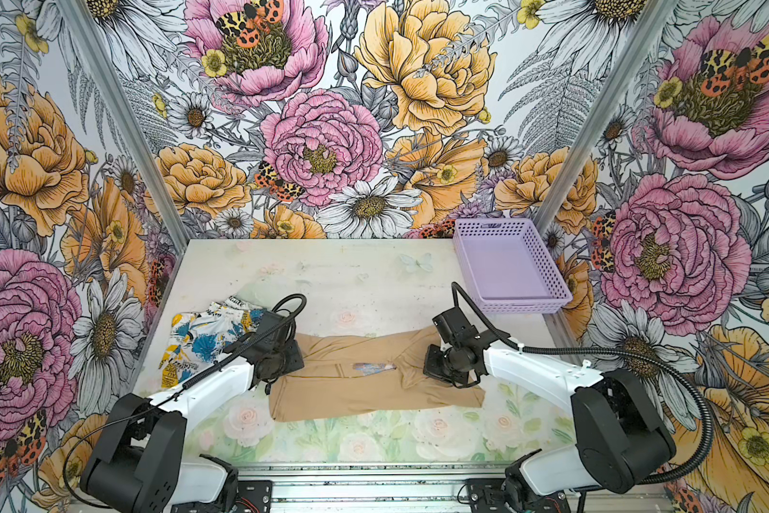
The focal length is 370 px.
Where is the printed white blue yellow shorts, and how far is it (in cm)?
(197, 342), 96.0 cm
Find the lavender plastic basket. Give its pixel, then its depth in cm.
(496, 256), 121.3 cm
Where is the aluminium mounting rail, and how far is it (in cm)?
(254, 494), 75.5 cm
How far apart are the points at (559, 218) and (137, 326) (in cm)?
128.3
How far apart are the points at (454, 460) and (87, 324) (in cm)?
86.9
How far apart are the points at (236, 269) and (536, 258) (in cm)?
95.3
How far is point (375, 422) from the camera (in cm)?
86.2
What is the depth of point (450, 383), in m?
0.808
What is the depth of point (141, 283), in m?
1.036
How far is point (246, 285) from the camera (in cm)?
112.6
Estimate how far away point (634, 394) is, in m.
0.460
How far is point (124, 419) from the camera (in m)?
0.442
